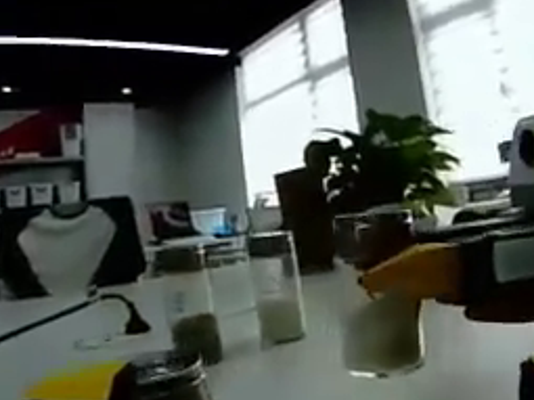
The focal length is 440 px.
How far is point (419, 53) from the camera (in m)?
2.836
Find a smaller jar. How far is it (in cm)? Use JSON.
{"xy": [273, 269], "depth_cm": 45.6}
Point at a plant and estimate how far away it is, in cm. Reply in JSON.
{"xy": [394, 160], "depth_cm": 102.0}
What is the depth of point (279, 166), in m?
4.127
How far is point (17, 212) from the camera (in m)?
1.058
